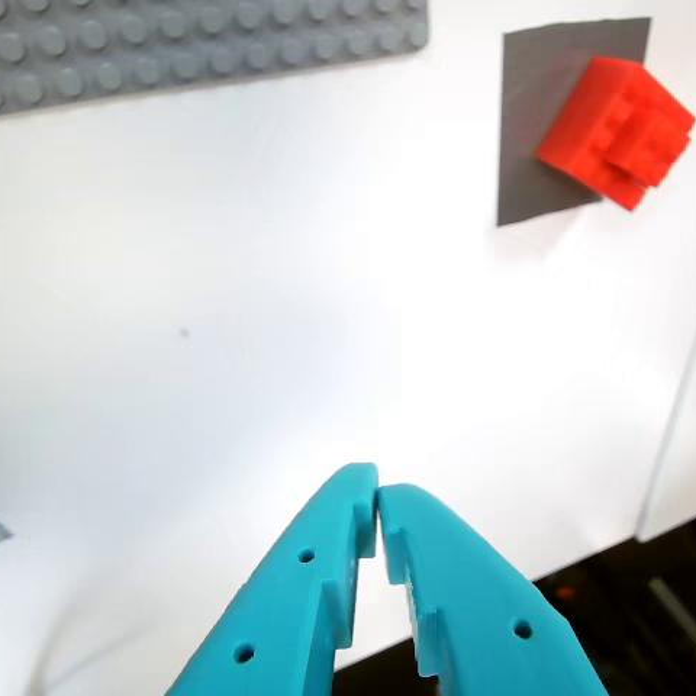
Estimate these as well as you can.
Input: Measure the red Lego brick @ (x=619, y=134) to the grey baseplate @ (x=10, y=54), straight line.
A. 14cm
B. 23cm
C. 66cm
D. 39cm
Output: A
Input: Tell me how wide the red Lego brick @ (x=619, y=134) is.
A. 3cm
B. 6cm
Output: A
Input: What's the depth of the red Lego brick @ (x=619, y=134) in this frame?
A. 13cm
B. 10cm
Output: A
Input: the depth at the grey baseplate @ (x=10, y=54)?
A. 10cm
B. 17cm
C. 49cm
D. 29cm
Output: A
